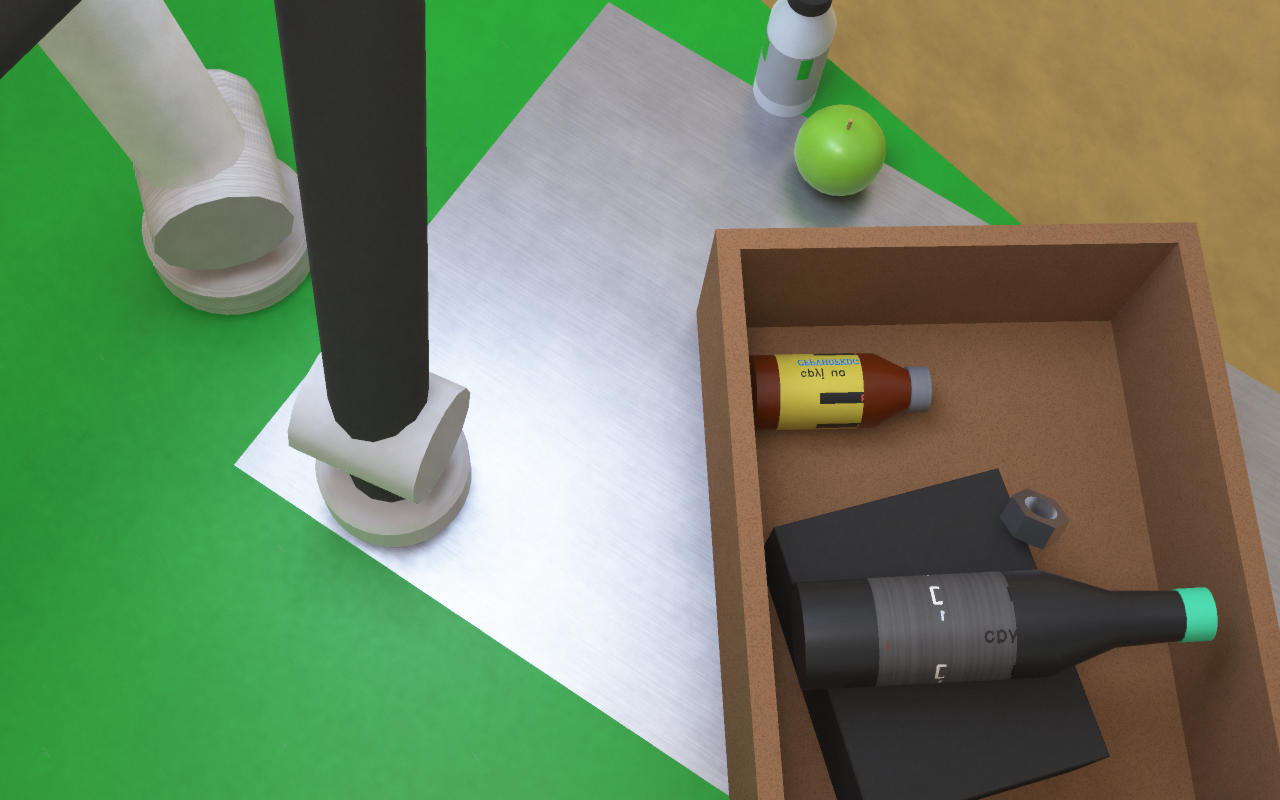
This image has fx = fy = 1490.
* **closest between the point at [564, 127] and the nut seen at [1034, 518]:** nut seen at [1034, 518]
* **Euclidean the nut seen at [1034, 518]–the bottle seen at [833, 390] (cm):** 15.0
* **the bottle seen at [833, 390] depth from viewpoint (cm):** 94.4
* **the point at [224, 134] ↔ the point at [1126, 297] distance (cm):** 58.5
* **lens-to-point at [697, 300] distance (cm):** 101.6
